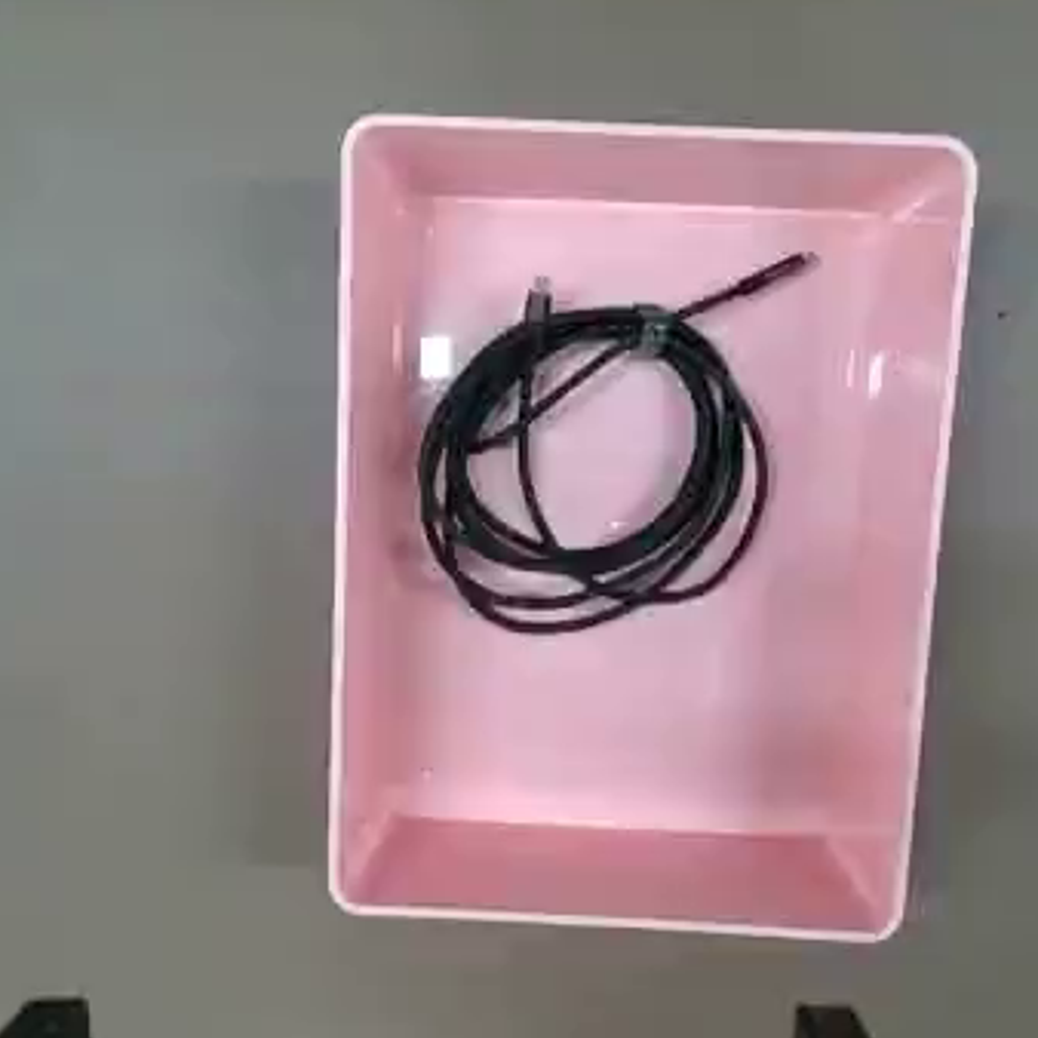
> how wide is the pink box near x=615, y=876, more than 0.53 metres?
Nope.
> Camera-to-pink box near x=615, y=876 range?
Estimated at 0.547 metres.
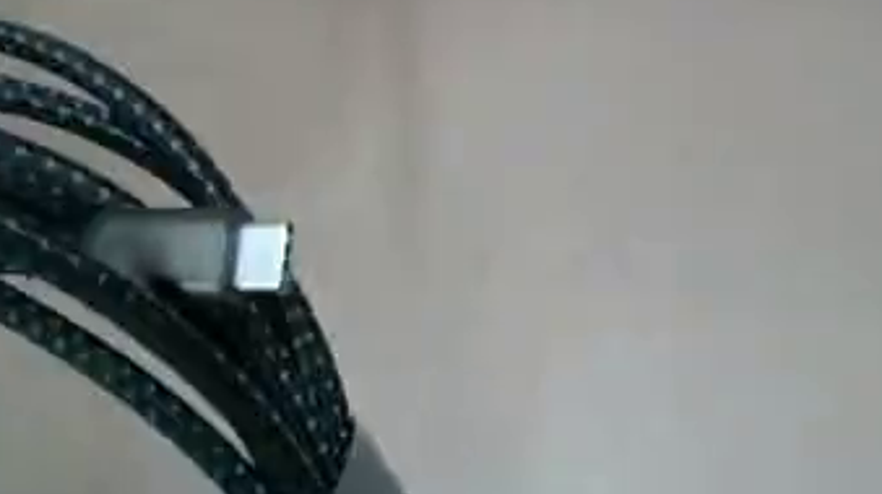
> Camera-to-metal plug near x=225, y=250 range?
Estimated at 0.140 metres.
